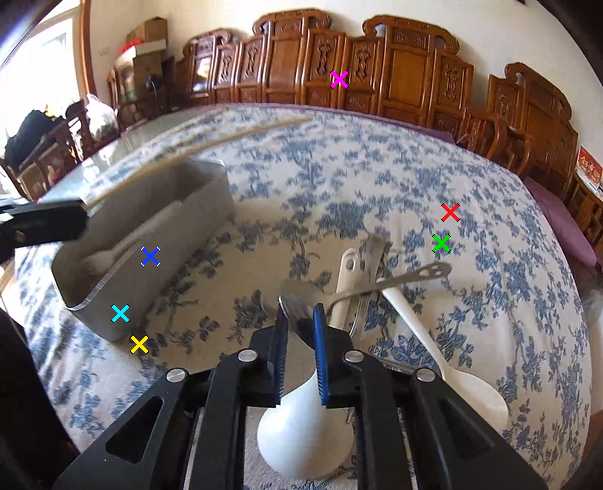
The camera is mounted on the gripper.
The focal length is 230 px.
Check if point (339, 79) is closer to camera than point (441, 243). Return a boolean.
False
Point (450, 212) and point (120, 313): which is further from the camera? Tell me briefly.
Point (450, 212) is further.
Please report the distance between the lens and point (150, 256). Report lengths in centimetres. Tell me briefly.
Point (150, 256) sits about 15.6 cm away.
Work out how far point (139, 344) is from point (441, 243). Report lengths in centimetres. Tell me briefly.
~30.3 cm
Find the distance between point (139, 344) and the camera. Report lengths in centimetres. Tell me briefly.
Depth: 14.3 cm.
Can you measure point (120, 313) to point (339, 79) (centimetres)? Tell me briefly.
Approximately 133.6 cm.
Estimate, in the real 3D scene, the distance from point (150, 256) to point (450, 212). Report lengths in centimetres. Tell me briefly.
Somewhere around 33.8 cm.
